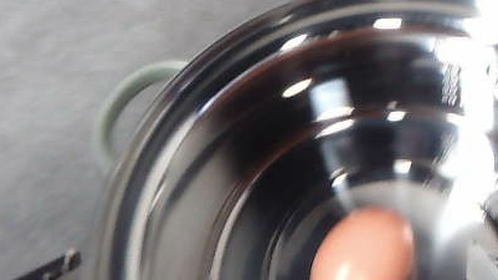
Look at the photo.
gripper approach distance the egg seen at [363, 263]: 0.11 m.
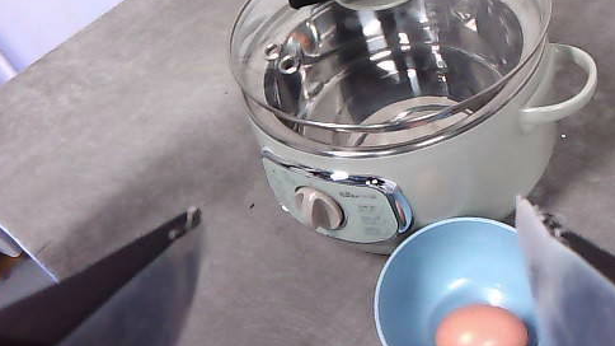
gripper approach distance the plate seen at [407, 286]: 0.21 m.
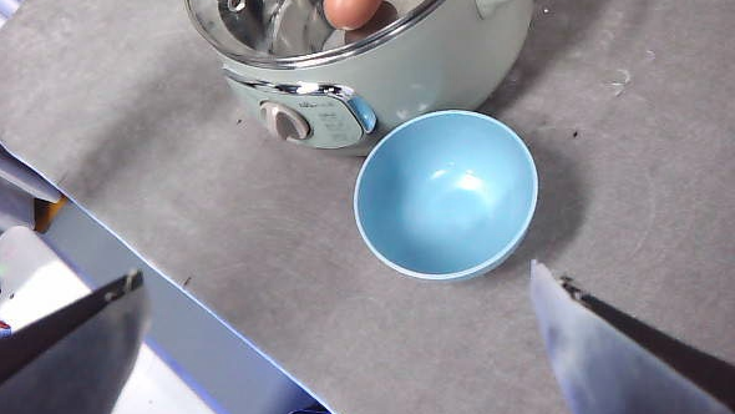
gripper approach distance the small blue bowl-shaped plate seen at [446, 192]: 0.27 m.
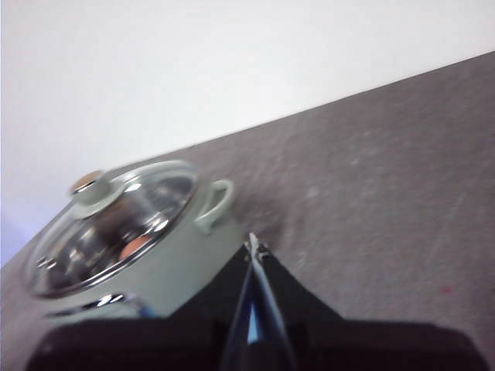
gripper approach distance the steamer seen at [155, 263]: 0.17 m.
